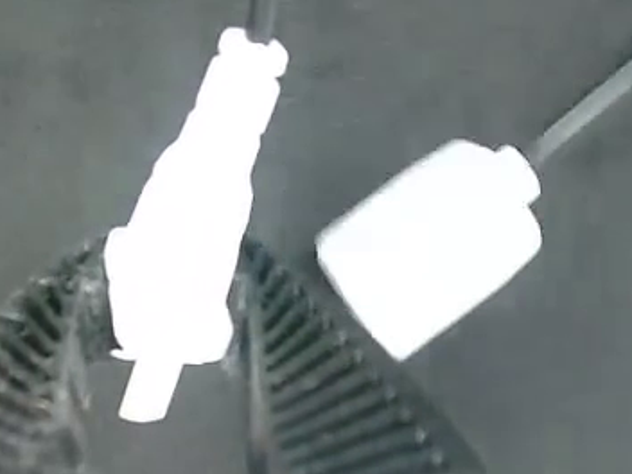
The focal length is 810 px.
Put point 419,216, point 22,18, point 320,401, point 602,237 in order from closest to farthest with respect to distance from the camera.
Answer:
point 320,401 < point 22,18 < point 419,216 < point 602,237

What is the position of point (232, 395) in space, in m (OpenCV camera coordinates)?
(-0.023, 0.044, 0.229)

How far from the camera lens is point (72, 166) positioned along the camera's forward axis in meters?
0.198

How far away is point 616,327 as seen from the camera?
0.254 metres

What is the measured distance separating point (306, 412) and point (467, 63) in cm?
14.2

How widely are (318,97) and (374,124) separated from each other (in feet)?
0.056

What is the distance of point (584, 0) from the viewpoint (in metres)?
0.219

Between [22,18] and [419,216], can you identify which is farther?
[419,216]

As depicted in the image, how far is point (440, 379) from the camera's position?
0.245m

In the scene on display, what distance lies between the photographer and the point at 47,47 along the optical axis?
0.187 metres

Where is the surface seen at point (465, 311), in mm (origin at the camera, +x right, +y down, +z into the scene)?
(42, 21, 240)

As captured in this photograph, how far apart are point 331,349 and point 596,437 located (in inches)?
7.27

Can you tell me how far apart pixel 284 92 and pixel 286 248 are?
0.140ft

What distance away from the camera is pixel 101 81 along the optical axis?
193mm

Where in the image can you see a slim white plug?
(194, 185)

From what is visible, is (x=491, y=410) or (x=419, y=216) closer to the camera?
(x=419, y=216)

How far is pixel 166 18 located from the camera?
0.629ft

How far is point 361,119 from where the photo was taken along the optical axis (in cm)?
21.3
